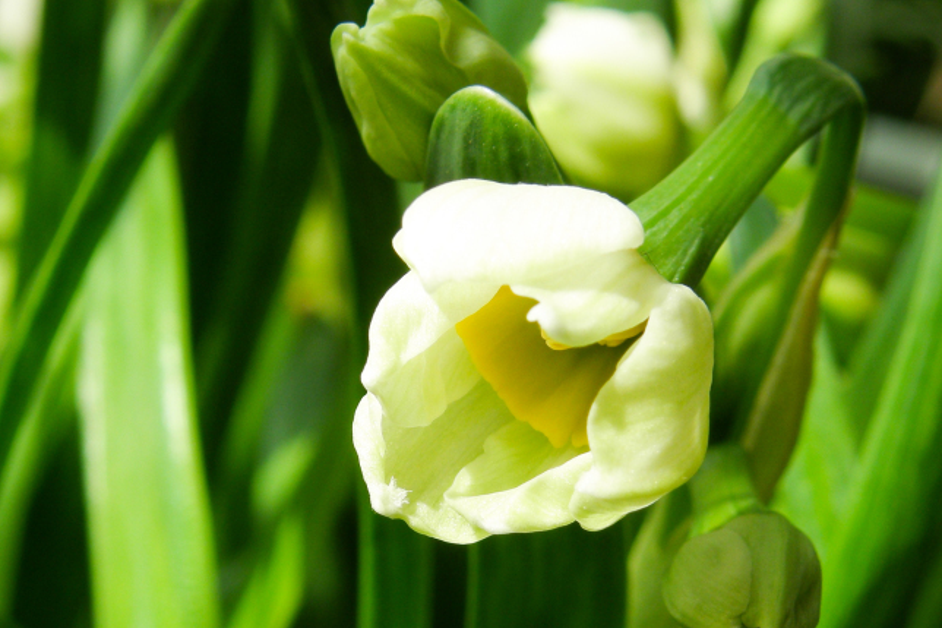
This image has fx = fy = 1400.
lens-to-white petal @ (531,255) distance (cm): 10
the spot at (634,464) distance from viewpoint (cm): 10
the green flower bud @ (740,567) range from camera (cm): 12
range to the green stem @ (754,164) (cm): 11
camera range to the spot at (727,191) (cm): 11
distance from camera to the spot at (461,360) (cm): 11
